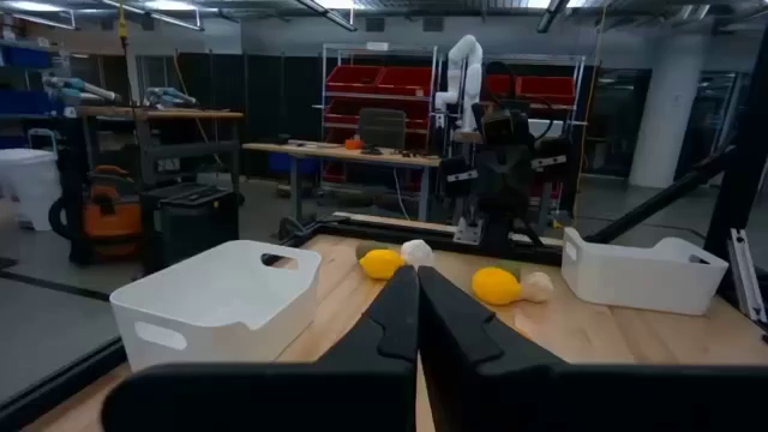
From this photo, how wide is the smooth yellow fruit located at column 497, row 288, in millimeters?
about 66 mm
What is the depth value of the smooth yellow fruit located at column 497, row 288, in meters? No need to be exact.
about 0.54 m
